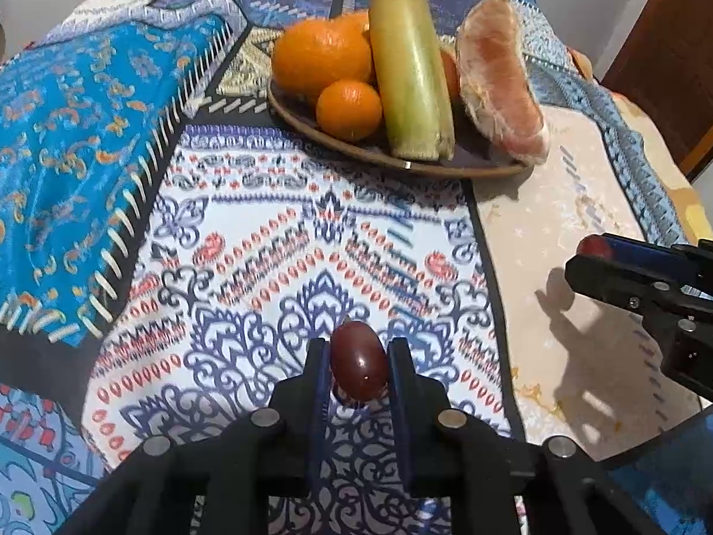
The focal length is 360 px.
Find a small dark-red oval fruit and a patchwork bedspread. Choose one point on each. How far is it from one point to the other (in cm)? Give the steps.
Small dark-red oval fruit: pixel (358, 357), depth ≈ 11.0 cm
Patchwork bedspread: pixel (270, 238), depth ≈ 15.8 cm
Difference in the image plane ≈ 5.6 cm
Depth difference = 15.8 − 11.0 = 4.8 cm
Total distance = √(difference in the image plane² + depth difference²) = √(5.6² + 4.8²) = 7.4 cm
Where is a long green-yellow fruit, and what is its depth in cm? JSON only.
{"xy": [407, 60], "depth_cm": 16.0}
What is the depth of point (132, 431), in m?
0.09
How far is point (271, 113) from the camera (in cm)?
20.2
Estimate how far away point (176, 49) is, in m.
0.20
